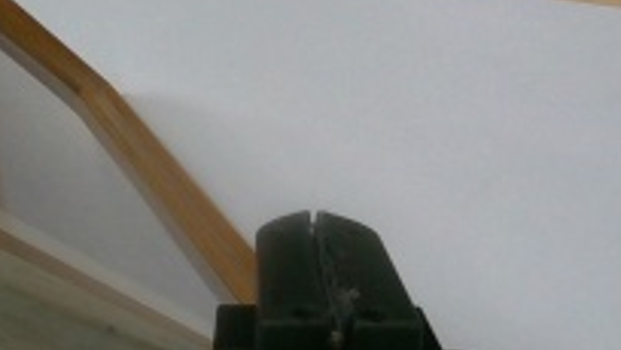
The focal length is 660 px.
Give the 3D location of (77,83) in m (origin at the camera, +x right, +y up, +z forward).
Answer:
(-0.112, 0.044, 0.313)

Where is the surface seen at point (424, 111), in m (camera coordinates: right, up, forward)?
(0.048, 0.027, 0.295)

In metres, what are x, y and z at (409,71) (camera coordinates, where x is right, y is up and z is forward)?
(0.044, 0.047, 0.316)

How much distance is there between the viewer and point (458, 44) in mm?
325

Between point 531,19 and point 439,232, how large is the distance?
0.14m

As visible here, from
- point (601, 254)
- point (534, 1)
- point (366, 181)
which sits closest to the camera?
point (601, 254)

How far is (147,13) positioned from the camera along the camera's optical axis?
39.9 centimetres

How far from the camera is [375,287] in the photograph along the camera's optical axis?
0.09m

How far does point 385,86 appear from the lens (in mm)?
312

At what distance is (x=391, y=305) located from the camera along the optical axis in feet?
0.27

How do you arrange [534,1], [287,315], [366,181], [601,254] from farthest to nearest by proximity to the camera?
[534,1] > [366,181] > [601,254] > [287,315]

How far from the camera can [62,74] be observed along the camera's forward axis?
1.016ft

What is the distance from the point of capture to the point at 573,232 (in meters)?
0.24

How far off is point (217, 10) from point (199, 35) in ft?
0.08

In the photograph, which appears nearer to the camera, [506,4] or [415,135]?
[415,135]

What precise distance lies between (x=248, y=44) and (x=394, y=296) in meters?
0.29

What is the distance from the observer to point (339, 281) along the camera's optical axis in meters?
0.09

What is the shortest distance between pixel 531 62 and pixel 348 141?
89 millimetres

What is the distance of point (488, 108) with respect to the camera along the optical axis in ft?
0.95

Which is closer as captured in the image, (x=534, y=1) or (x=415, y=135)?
(x=415, y=135)

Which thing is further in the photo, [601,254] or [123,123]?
[123,123]

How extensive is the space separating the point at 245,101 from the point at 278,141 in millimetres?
36

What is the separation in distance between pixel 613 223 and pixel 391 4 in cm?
17.3
